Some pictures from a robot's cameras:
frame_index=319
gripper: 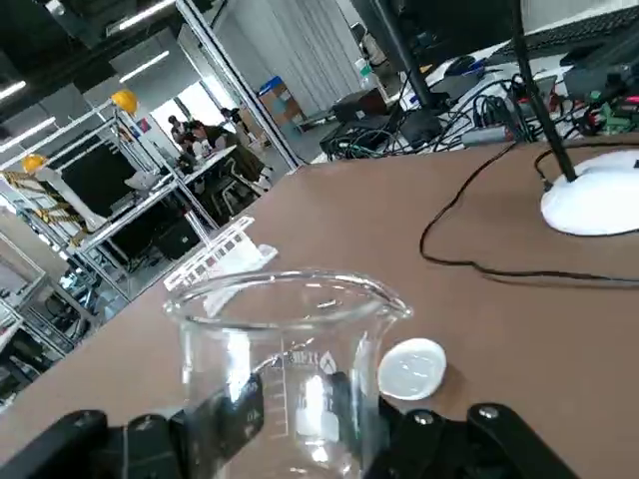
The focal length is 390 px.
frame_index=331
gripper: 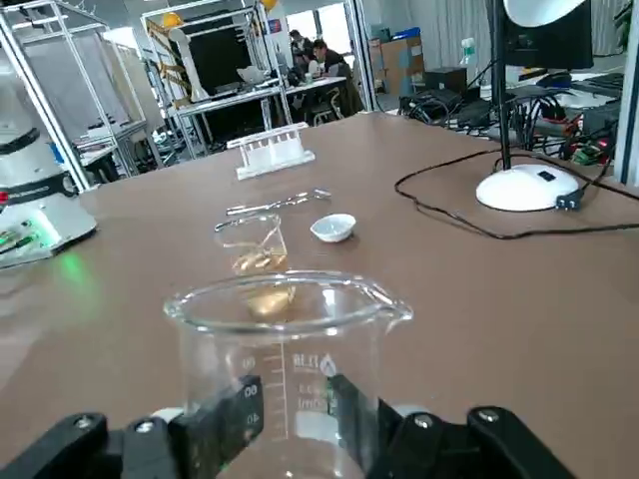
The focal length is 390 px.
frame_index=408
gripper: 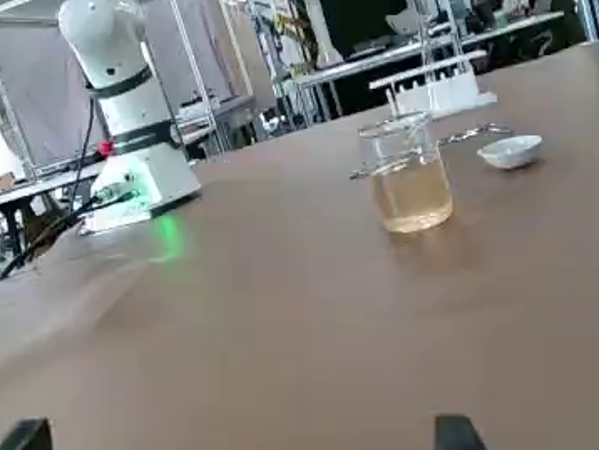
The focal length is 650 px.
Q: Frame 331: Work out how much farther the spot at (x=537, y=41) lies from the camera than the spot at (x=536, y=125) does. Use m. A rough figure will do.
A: About 0.20 m further away.
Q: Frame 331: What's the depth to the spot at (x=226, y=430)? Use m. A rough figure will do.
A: 0.10 m from the camera.
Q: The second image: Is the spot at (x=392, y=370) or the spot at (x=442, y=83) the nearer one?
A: The spot at (x=392, y=370) is nearer the lens.
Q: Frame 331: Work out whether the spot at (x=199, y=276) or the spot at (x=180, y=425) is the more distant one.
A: The spot at (x=199, y=276) is more distant.
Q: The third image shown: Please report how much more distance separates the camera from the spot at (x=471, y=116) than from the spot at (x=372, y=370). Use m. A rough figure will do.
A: I'd say 0.75 m.
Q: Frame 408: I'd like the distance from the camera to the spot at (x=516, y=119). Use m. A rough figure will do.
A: That's 0.98 m.
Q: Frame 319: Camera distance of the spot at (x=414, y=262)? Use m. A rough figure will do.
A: That's 0.53 m.
